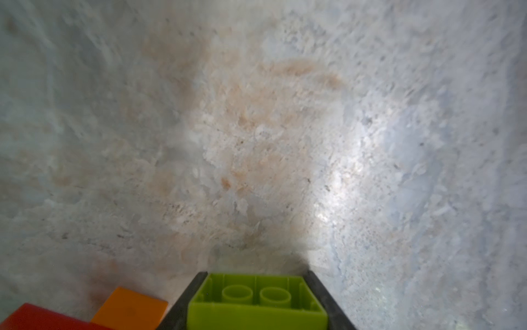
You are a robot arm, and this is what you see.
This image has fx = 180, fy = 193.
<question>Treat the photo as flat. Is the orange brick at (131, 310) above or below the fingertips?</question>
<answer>Below</answer>
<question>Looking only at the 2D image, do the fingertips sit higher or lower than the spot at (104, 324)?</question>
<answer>Higher</answer>
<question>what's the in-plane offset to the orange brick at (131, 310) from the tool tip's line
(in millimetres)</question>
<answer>Left: 66 mm and down: 16 mm</answer>
